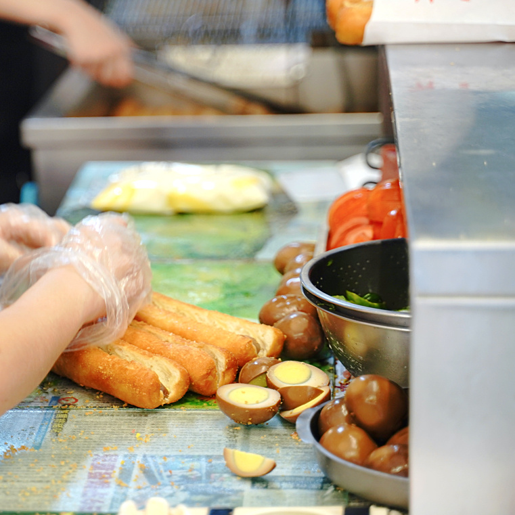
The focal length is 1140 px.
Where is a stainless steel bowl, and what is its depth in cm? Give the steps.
Location: (358, 322)
Opposite edges: (346, 247), (400, 385)
Size in the image = sqrt((400 - 346)^2 + (385 - 247)^2) = 148 px
Actual size ≈ 11.7 cm
Depth = focal length * actual size / size in the image = 1140 * 11.7 / 148 = 90.1 cm
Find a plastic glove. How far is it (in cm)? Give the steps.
Location: (97, 267)
Opposite edges: (1, 283), (149, 267)
Size in the image = sqrt((149 - 1)^2 + (283 - 267)^2) = 149 px
Actual size ≈ 12.8 cm
Depth = focal length * actual size / size in the image = 1140 * 12.8 / 149 = 97.9 cm
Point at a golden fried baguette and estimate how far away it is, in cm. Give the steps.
Location: (126, 373)
Opposite edges: (57, 360), (187, 386)
Size in the image = sqrt((187 - 57)^2 + (386 - 360)^2) = 133 px
Actual size ≈ 11.1 cm
Depth = focal length * actual size / size in the image = 1140 * 11.1 / 133 = 95.1 cm
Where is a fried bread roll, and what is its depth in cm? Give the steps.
Location: (214, 327)
Opposite edges: (141, 310), (281, 348)
Size in the image = sqrt((281 - 141)^2 + (348 - 310)^2) = 145 px
Actual size ≈ 13.1 cm
Depth = focal length * actual size / size in the image = 1140 * 13.1 / 145 = 103.0 cm
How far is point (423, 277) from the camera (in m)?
0.701
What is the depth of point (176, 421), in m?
0.930
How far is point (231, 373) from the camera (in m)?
0.974
